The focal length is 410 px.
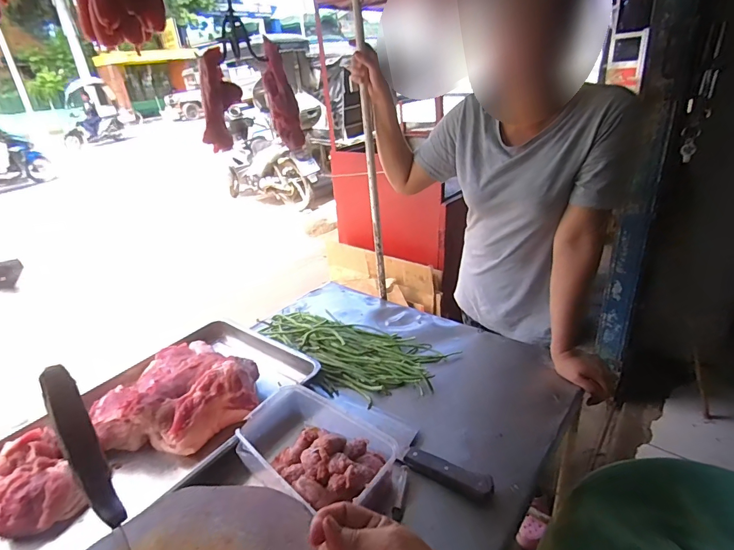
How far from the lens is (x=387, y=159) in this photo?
101.2 cm

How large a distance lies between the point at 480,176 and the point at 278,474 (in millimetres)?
689

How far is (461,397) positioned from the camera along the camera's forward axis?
2.623ft

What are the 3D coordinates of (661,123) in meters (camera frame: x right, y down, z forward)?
(0.788, -0.406, 1.090)

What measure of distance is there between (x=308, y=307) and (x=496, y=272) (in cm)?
50.8

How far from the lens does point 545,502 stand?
1.08 meters

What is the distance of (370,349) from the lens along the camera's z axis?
0.91 metres

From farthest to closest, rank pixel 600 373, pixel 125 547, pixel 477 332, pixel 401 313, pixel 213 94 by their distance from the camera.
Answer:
1. pixel 401 313
2. pixel 477 332
3. pixel 600 373
4. pixel 213 94
5. pixel 125 547

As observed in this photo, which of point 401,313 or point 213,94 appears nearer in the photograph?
point 213,94

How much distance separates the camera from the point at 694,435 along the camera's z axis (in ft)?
5.00

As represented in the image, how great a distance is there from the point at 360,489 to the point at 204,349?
20.34 inches

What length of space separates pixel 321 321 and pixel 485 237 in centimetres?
44.2

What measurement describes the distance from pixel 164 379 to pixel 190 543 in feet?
1.19

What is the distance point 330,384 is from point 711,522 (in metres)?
0.69

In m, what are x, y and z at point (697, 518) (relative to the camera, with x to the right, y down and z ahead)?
(0.546, 0.404, 0.675)

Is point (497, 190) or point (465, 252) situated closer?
point (497, 190)

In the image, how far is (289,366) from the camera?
896mm

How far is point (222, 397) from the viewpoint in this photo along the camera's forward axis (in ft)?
2.46

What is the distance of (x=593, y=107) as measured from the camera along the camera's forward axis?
2.254 feet

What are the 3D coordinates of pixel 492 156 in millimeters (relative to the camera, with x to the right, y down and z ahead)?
(261, -246, 846)

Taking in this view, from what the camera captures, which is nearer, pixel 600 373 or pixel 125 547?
pixel 125 547

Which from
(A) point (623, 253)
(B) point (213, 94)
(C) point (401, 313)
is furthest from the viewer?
(A) point (623, 253)

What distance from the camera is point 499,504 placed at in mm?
581
